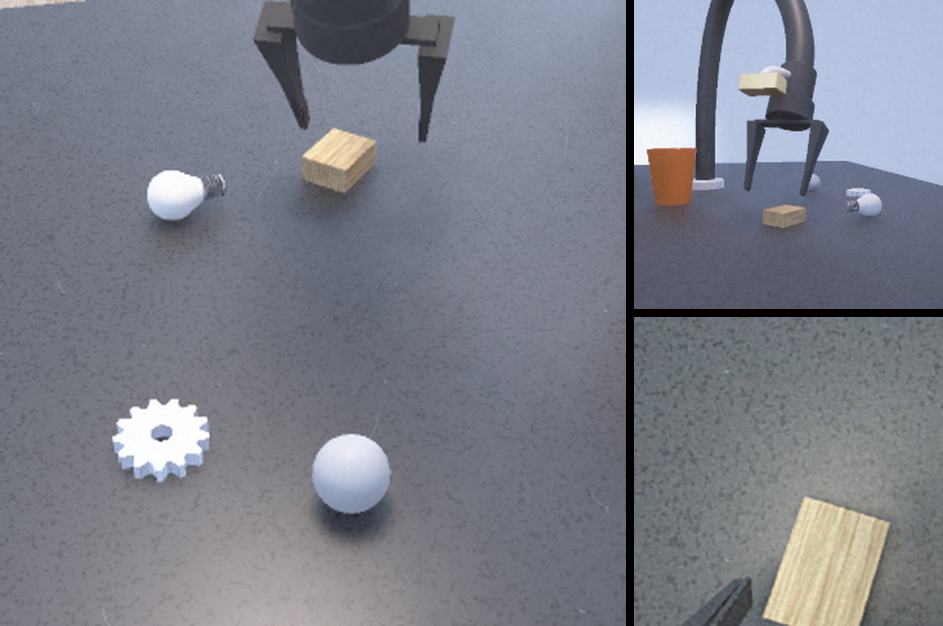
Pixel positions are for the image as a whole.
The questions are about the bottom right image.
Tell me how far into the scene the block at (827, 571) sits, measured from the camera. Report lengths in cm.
15.9

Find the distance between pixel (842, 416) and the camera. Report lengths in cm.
18.9

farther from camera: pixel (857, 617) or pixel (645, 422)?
pixel (645, 422)

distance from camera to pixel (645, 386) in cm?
21.9

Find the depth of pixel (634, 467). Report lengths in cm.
21.3

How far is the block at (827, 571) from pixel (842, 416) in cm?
7.6

